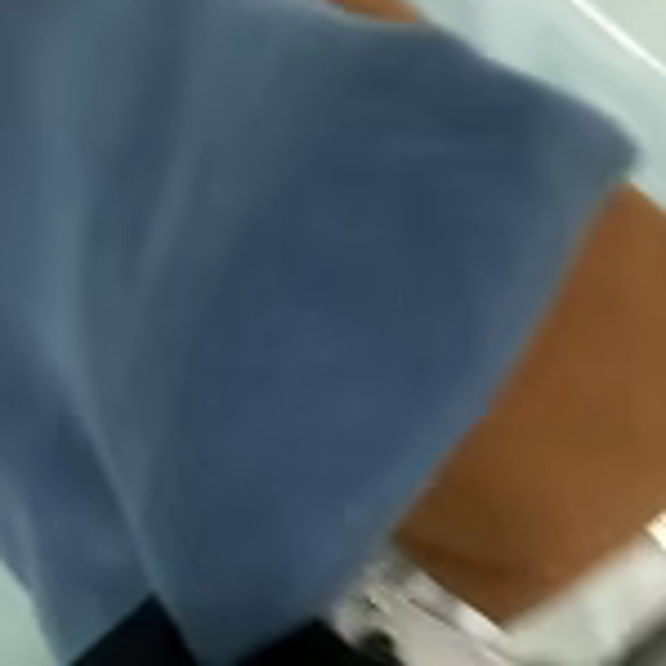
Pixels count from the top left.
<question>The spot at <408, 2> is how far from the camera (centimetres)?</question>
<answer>41.4 cm</answer>
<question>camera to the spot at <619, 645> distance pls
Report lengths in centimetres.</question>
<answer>49.0 cm</answer>
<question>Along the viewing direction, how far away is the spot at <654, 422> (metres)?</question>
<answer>0.415 m</answer>
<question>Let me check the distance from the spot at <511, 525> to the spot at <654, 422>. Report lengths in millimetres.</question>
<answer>68 mm</answer>
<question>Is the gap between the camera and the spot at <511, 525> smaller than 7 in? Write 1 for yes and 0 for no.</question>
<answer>0</answer>
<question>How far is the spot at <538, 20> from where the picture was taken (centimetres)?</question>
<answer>42.4 cm</answer>
